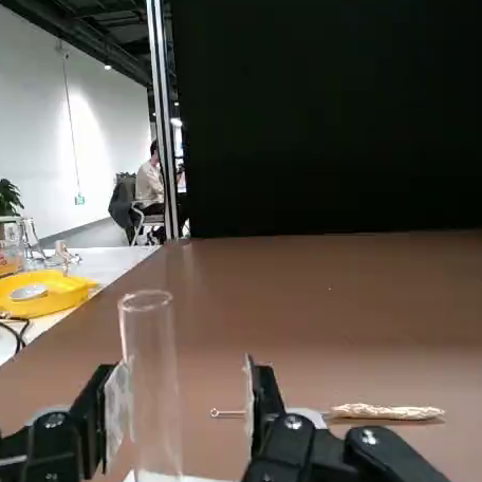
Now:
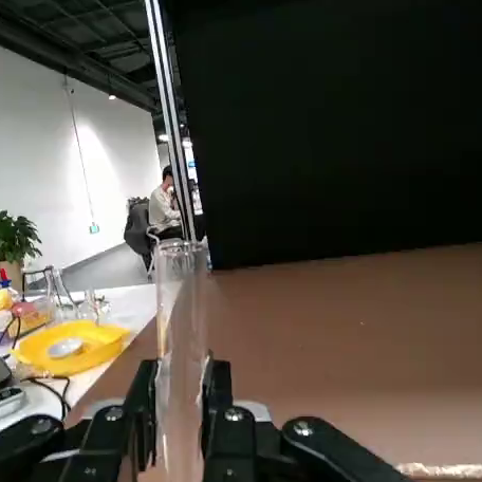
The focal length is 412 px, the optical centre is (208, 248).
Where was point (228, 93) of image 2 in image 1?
[220, 57]
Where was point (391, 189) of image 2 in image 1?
[375, 170]
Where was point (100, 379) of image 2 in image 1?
[61, 323]
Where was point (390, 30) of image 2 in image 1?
[388, 6]
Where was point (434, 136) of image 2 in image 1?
[422, 119]
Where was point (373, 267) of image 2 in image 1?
[349, 244]
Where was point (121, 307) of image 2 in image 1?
[92, 265]
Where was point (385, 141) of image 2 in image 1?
[373, 120]
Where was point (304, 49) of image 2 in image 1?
[301, 18]
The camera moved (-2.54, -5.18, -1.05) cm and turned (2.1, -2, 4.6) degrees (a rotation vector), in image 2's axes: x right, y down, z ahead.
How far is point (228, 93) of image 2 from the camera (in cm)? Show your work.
In image 1: (220, 57)
Lens distortion: small
Without the rotation = (220, 57) rotated by (-2.1, 2, -4.6) degrees = (220, 74)
Parallax in y = 74 − 93 = -19 px
Pixels from centre = 74 − 248 = -174 px
Depth = (focal length × move down − pixels from centre × move ahead) / parallax = (412 × (-5.18) − (-174) × (-1.05)) / (-19) = (-2134.16 − 182.7) / (-19) = -2316.86 / (-19) = 121.9 cm
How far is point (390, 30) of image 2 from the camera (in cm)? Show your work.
In image 1: (388, 6)
Lens distortion: small
Without the rotation = (388, 6) rotated by (-2.1, 2, -4.6) degrees = (382, 8)
Parallax in y = 8 − 30 = -22 px
Pixels from centre = 8 − 248 = -240 px
Depth = (focal length × move down − pixels from centre × move ahead) / parallax = (412 × (-5.18) − (-240) × (-1.05)) / (-22) = (-2134.16 − 252) / (-22) = -2386.16 / (-22) = 108.5 cm
